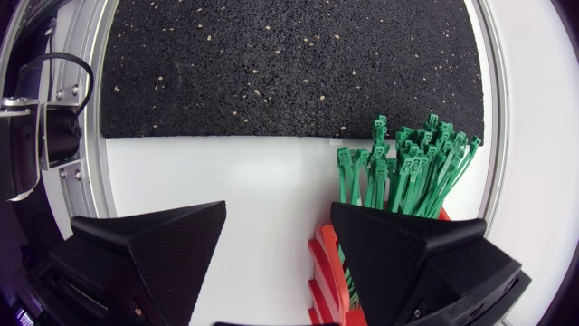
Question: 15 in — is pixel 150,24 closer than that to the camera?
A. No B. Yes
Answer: B

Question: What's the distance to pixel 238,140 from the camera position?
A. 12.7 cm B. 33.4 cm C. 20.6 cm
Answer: C

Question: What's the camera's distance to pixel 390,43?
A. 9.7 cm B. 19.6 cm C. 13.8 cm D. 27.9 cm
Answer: B

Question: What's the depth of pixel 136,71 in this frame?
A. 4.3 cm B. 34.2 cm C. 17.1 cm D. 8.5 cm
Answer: C

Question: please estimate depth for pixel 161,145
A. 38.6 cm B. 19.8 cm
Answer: B

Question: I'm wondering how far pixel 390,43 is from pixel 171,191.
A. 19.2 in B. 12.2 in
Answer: B

